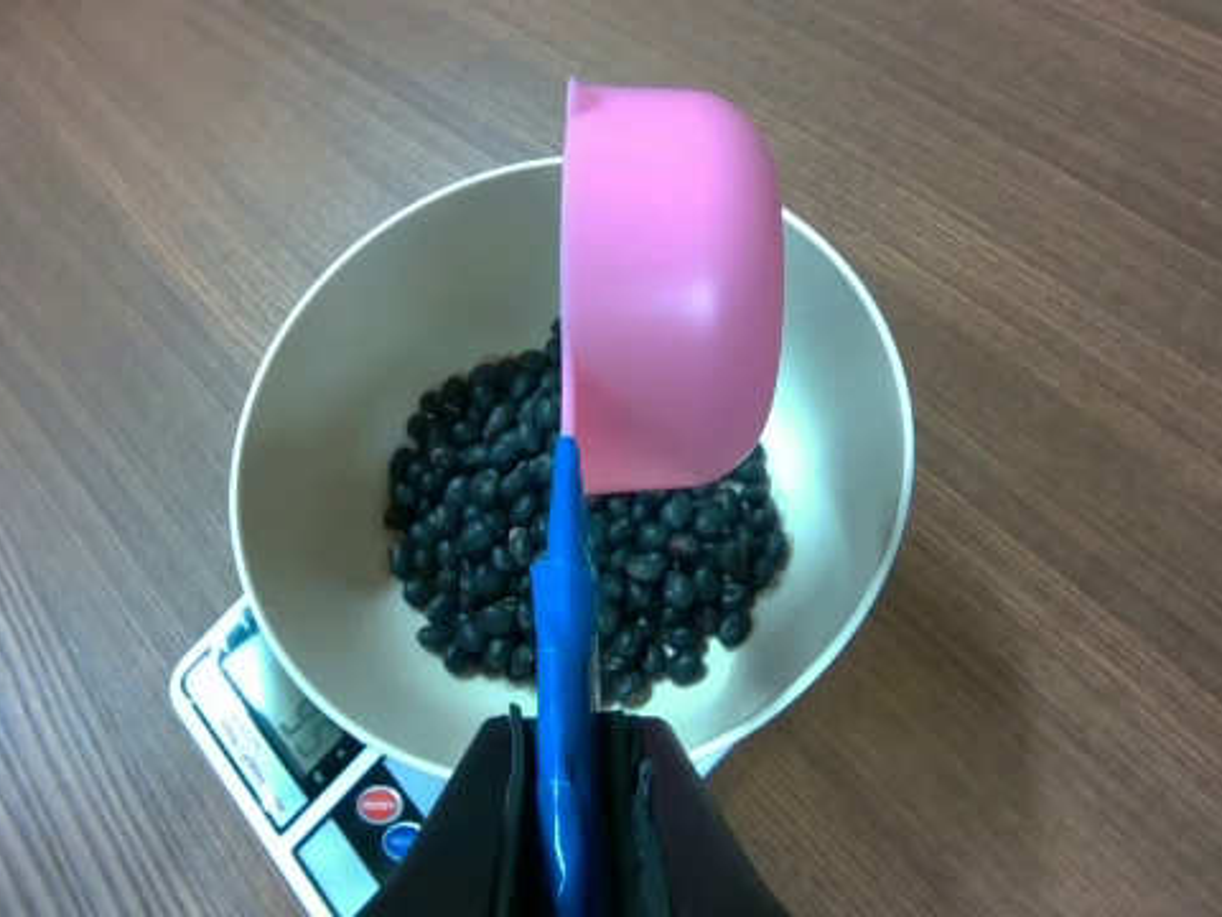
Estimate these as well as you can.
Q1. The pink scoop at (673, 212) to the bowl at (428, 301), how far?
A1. Around 14.4 centimetres

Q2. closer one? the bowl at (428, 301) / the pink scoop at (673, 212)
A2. The pink scoop

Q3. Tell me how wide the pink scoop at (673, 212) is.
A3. Around 3.5 centimetres

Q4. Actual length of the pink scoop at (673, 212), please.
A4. Around 6.6 centimetres

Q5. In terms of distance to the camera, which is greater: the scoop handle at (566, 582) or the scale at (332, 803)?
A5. The scale

